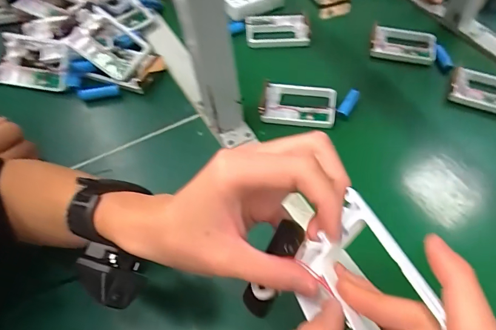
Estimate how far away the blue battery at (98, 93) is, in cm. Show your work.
Edges: (77, 95), (119, 89)
Real size ≈ 5.9 cm
Size in the image = √((119 - 77)² + (95 - 89)²) = 42 px
Focal length ≈ 360 px
Distance from the camera = focal length · real size / size in the image = 360 · 5.9 / 42 = 50.6 cm
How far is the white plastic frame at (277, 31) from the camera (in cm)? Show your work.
Edges: (245, 32), (310, 30)
Real size ≈ 10.4 cm
Size in the image = √((310 - 245)² + (32 - 30)²) = 65 px
Distance from the camera = focal length · real size / size in the image = 360 · 10.4 / 65 = 57.6 cm
